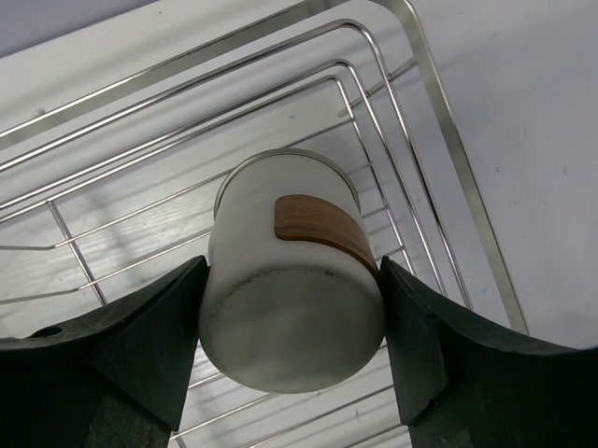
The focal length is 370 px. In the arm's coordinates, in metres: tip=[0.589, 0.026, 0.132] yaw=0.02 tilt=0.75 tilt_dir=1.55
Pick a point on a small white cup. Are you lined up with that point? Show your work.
Small white cup: at (290, 289)
Going straight down, the gripper lands at: (293, 267)
Offset right in the picture ≈ -0.001 m
Offset up in the picture ≈ 0.003 m
Picture right, in the arm's axes = (cos(yaw), sin(yaw)) = (cos(0.02), sin(0.02)) = (1.000, 0.020)
Picture up, in the arm's axes = (-sin(yaw), cos(yaw)) = (-0.020, 1.000)
Move = offset right × picture right + offset up × picture up = -0.001 × (1.000, 0.020) + 0.003 × (-0.020, 1.000) = (-0.001, 0.003) m
Target = tip + move = (0.589, 0.026) + (-0.001, 0.003) = (0.588, 0.029) m
Distance to move = √((-0.001)² + 0.003²) = 0.003 m
Lined up (within 0.02 m)? 0.003 < 0.02, so yes
